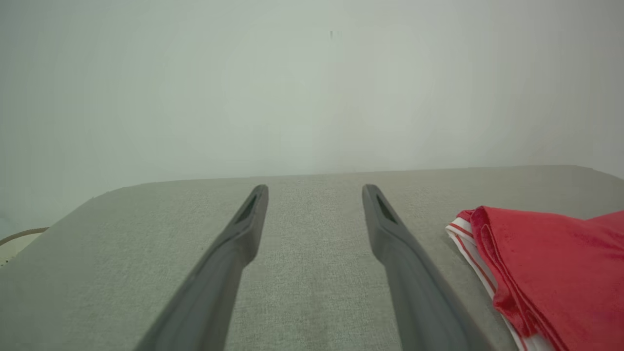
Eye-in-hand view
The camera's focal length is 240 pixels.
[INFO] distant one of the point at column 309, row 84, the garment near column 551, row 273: The point at column 309, row 84.
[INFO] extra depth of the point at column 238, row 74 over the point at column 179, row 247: 22.9 centimeters.
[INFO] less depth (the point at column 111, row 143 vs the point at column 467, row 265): The point at column 467, row 265.
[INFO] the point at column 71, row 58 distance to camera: 43.7 centimeters.
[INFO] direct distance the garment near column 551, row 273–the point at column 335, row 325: 18.2 centimeters.
